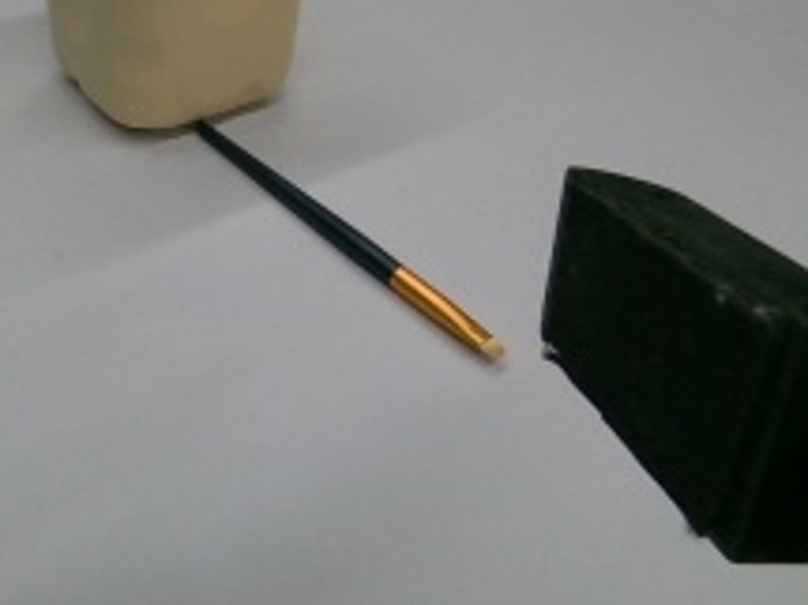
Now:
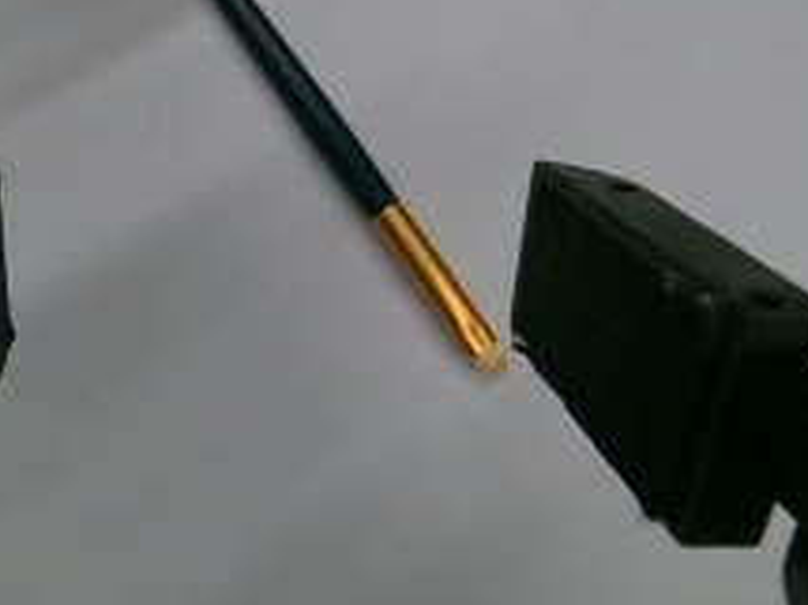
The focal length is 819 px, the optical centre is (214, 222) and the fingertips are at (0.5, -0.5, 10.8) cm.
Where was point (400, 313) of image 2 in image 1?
[413, 334]
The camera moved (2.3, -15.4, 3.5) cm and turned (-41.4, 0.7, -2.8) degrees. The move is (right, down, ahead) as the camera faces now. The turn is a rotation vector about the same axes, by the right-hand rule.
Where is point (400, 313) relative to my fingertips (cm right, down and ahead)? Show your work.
Match in image 1: (413, 334)
Lens distortion: small
Corrected for the turn = (413, 334) rotated by (41.4, -0.7, 2.8) degrees = (448, -309)
Disparity in y = -309 - 313 = -622 px
Pixels from centre = -309 - 222 = -531 px
Depth = (focal length × move down - pixels from centre × move ahead) / disparity = (819 × (-15.4) - (-531) × 3.5) / (-622) = (-12612.6 - (-1858.5)) / (-622) = -10754.1 / (-622) = 17.3 cm
Right of the camera = (x - centre x) × depth / focal length = (400 - 214) × 17.3 / 819 = 3.9 cm
Down from the camera = (y - centre y) × depth / focal length = (313 - 222) × 17.3 / 819 = 1.9 cm
Offset = (right, down, depth) - fingertips = (3.9, 1.9, 17.3) - (0.5, -0.5, 10.8) = (3.4, 2.4, 6.5) cm
If I closed now, would that point be between the fingertips? no
